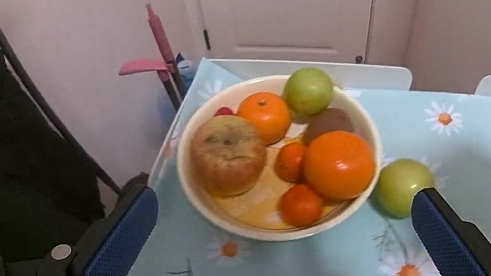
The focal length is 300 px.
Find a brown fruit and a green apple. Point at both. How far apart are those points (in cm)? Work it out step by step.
Brown fruit: at (227, 148), depth ≈ 24.6 cm
Green apple: at (404, 177), depth ≈ 23.8 cm
Gap in the image plane ≈ 15.2 cm
Depth gap = 24.6 - 23.8 = 0.8 cm
Total distance = sqrt(gap in the image plane^2 + depth gap^2) = sqrt(15.2^2 + 0.8^2) = 15.2 cm
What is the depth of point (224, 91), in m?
0.344
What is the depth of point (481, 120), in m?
0.335
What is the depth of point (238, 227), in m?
0.230
